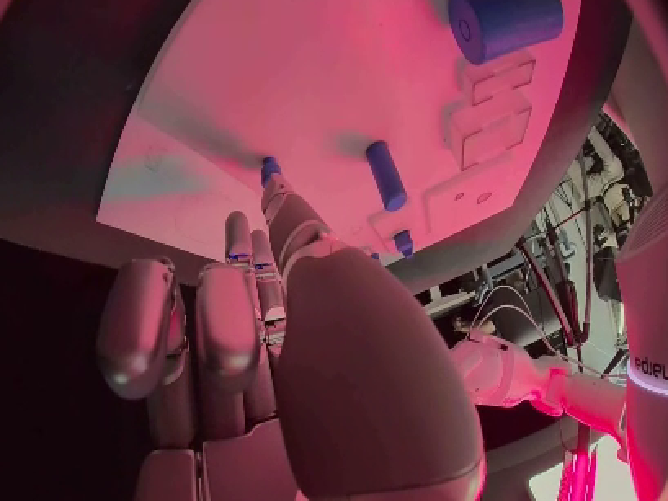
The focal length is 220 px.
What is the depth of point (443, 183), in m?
0.200
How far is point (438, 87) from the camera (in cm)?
10.8
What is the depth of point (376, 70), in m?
0.099
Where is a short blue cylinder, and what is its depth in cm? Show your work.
Location: (389, 183)
Edge pixels: (375, 142), (398, 208)
Span in the image = √((398 - 375)² + (208 - 142)²) = 70 px
Actual span ≈ 4.2 cm
Distance = focal length · actual span / span in the image = 220 · 4.2 / 70 = 13.2 cm
